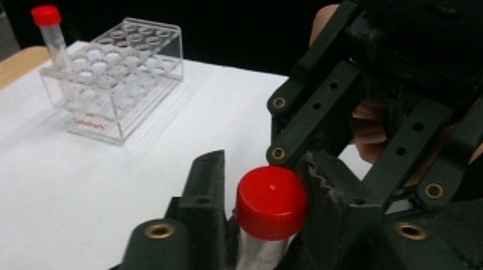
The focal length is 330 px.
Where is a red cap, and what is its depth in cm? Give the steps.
Position in the image: (271, 194)
Opposite edges: (271, 167), (271, 240)
Size in pixels = 240 - 167 = 73 px
Actual size: about 2.1 cm
Depth = focal length * actual size / size in pixels = 330 * 2.1 / 73 = 9.5 cm
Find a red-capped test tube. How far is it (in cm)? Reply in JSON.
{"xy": [46, 14], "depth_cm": 28.7}
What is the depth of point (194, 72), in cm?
47.7
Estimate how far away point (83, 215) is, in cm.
28.7
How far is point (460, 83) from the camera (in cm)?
10.5
